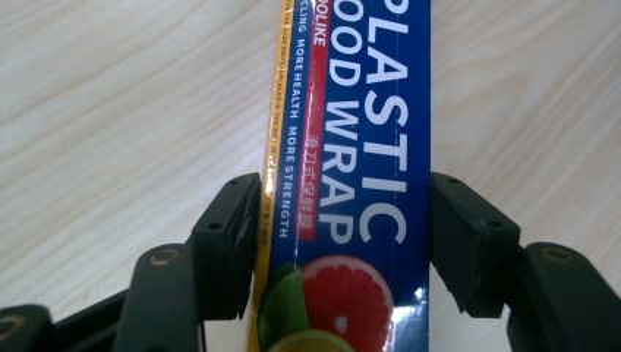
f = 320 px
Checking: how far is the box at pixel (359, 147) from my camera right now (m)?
0.078 m from the camera.
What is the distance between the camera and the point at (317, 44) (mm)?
Somewhere near 82 mm.
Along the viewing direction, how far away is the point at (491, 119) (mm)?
Roughly 159 mm.
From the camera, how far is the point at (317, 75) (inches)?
Estimated at 3.2 in.
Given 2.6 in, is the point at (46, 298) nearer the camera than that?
Nope
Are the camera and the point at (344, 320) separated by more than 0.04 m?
Yep
